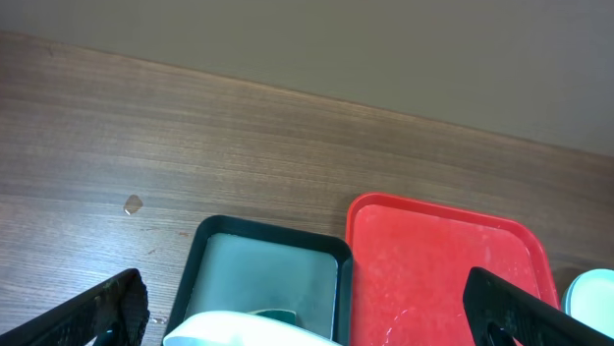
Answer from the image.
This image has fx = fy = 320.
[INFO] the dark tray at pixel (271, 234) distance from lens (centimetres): 40.0
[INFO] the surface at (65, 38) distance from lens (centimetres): 51.1
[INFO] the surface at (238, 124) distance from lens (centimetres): 50.0
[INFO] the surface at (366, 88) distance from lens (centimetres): 53.8
